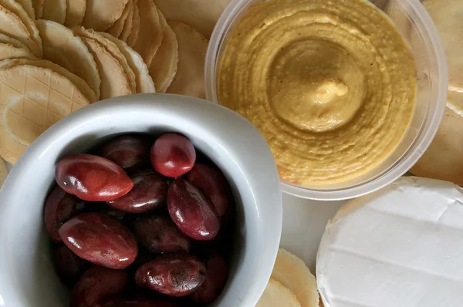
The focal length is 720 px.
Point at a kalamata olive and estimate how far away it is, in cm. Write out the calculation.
Position in the image: (99, 240)
Edges: (62, 225), (136, 254)
Apparent span = sqrt((136 - 62)**2 + (254 - 225)**2) = 79 px
Actual span ~ 2.7 cm
Depth = focal length * actual span / apparent span = 720 * 2.7 / 79 = 24.6 cm
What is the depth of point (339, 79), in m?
0.343
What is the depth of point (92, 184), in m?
0.246
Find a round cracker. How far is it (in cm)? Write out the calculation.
Position in the image: (165, 59)
Edges: (161, 92), (162, 14)
Apparent span = sqrt((162 - 161)**2 + (92 - 14)**2) = 78 px
Actual span ~ 3.9 cm
Depth = focal length * actual span / apparent span = 720 * 3.9 / 78 = 36.0 cm
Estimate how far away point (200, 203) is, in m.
0.252
